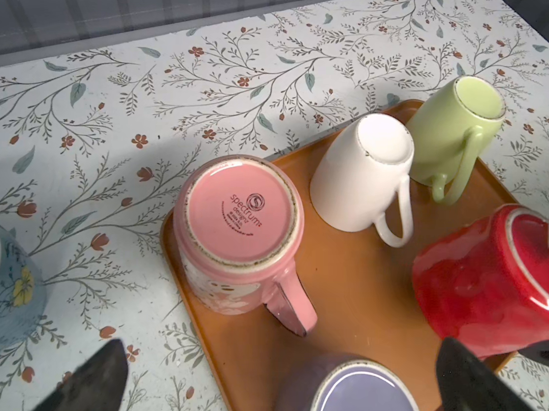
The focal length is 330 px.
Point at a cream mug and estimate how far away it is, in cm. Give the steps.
Location: (456, 124)
Opposite edges: (414, 114), (480, 152)
Size in pixels = sqrt((480 - 414)**2 + (152 - 114)**2) = 76 px
Physical size ~ 7.6 cm
Distance = focal length * physical size / size in pixels = 330 * 7.6 / 76 = 33.0 cm
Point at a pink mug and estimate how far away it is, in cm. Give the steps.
Location: (239, 208)
Opposite edges: (180, 256), (300, 241)
Size in pixels = sqrt((300 - 180)**2 + (256 - 241)**2) = 121 px
Physical size ~ 7.5 cm
Distance = focal length * physical size / size in pixels = 330 * 7.5 / 121 = 20.5 cm
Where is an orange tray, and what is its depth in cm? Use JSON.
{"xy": [354, 273], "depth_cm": 32.8}
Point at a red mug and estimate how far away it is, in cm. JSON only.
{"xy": [499, 294], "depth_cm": 20.7}
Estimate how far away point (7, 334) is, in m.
0.219
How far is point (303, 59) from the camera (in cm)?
46.7
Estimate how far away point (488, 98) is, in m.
0.333
